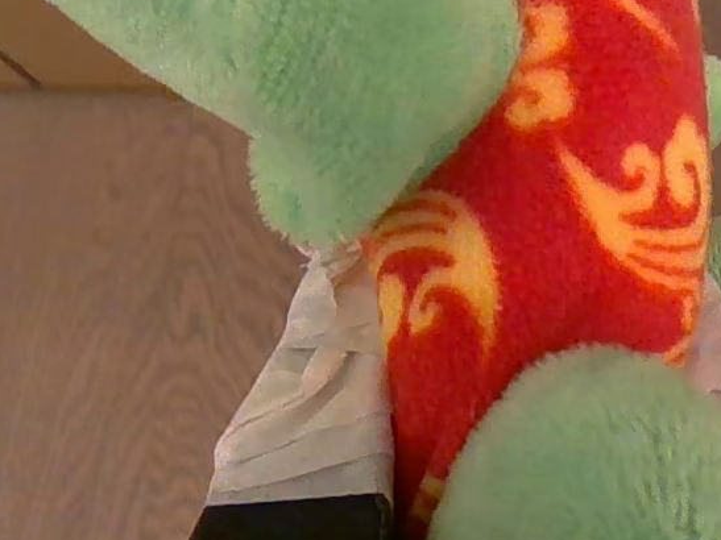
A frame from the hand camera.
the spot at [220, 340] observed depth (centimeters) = 74
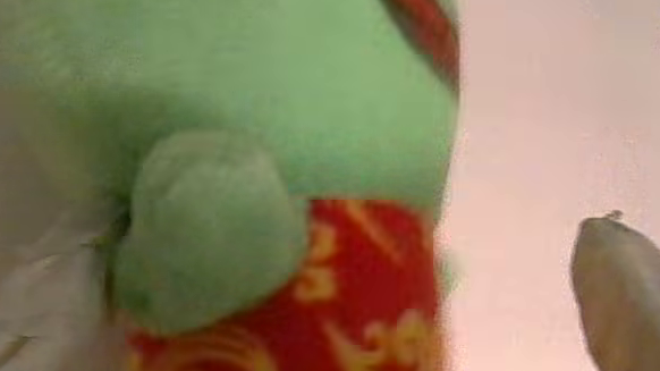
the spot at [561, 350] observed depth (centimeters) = 29
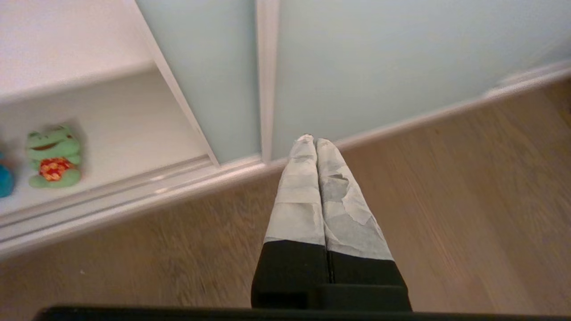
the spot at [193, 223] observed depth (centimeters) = 95
